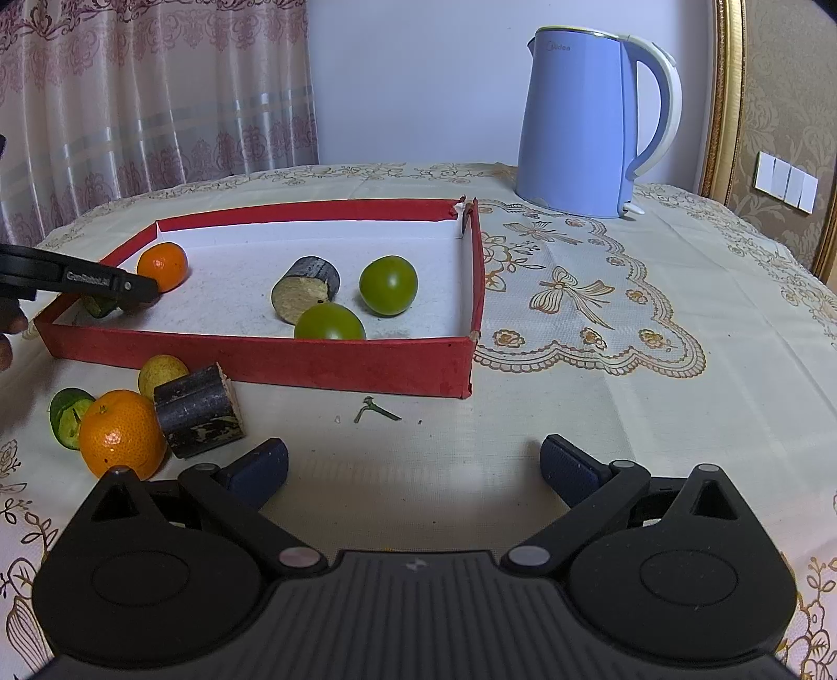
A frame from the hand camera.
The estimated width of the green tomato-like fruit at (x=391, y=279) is 3 cm.
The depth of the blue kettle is 37 cm.
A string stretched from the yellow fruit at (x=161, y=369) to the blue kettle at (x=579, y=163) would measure 43 cm.
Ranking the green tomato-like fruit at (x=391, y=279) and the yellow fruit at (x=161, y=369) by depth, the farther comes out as the green tomato-like fruit.
